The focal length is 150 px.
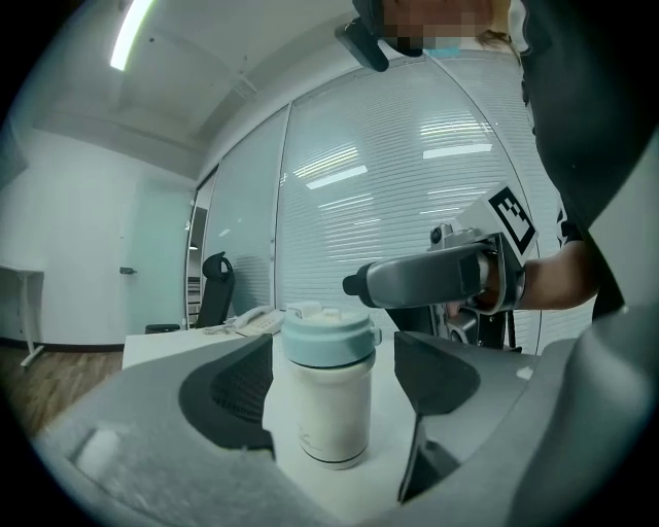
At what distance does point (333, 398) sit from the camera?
0.10 meters

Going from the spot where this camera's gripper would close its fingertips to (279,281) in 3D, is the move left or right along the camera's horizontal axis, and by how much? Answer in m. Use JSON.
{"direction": "left", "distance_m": 0.267}

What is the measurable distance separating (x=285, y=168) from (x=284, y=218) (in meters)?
0.33

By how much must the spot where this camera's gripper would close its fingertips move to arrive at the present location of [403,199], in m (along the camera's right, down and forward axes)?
(0.255, -0.281, 0.415)

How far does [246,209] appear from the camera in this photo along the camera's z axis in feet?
3.16

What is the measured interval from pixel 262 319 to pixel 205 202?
98.83 inches

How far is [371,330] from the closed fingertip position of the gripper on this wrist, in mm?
25

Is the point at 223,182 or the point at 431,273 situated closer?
the point at 431,273

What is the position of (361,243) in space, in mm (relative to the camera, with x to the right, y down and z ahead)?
(114, -65, 582)

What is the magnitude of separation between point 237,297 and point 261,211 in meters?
0.59

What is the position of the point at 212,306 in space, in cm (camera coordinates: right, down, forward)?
(-69.5, 26.7, 75.8)

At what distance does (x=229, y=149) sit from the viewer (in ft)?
4.29

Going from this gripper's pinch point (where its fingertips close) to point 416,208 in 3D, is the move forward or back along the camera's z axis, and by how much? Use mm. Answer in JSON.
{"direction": "forward", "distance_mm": 391}

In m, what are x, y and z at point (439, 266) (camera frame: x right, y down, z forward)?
(0.059, 0.003, 0.076)

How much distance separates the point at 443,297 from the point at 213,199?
188.4 cm

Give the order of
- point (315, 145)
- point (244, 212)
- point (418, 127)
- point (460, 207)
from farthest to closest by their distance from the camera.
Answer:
1. point (244, 212)
2. point (315, 145)
3. point (418, 127)
4. point (460, 207)

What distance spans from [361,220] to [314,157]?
0.46m

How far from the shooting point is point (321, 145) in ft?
2.37

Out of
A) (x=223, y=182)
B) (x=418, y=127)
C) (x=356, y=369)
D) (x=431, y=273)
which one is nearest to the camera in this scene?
(x=431, y=273)

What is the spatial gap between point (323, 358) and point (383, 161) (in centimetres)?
71.0

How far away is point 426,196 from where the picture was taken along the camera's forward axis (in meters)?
0.49

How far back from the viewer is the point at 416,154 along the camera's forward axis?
507mm

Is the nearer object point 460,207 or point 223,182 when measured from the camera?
point 460,207

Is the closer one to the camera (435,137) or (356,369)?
(356,369)

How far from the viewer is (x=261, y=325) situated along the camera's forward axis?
53.3 cm

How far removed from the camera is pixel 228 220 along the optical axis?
3.536 feet

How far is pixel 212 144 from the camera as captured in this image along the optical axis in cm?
177.4
